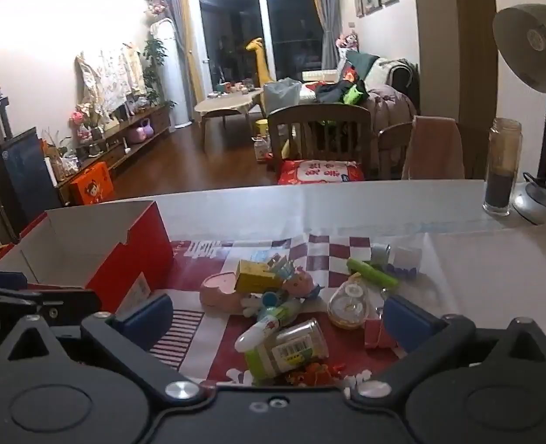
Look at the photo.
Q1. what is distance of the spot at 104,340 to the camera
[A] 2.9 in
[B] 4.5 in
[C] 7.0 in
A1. [A] 2.9 in

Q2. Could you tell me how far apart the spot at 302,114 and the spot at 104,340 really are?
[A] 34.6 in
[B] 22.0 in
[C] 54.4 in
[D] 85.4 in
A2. [C] 54.4 in

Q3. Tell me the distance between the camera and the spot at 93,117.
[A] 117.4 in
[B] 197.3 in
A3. [A] 117.4 in

